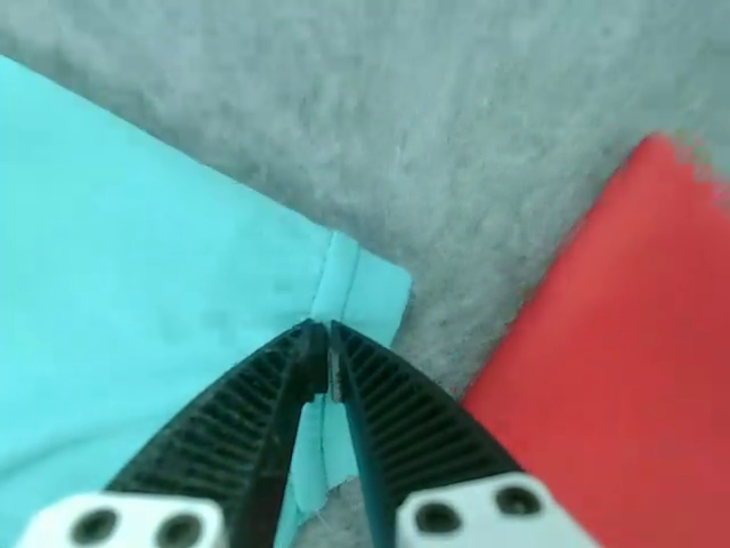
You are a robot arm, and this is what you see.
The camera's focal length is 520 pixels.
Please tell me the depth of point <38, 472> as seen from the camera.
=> 5.3 inches from the camera.
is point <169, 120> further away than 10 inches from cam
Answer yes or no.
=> no
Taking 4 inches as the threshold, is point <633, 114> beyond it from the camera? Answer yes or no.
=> yes
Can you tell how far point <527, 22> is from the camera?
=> Somewhere near 5.3 inches.
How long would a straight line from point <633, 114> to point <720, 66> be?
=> Around 1.1 inches, point to point.
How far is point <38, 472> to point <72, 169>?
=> Estimated: 3.1 inches.
